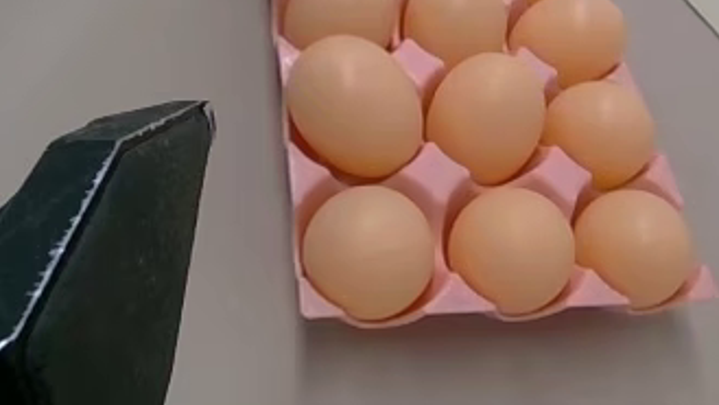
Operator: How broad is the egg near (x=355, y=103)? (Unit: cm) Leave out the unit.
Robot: 4.7
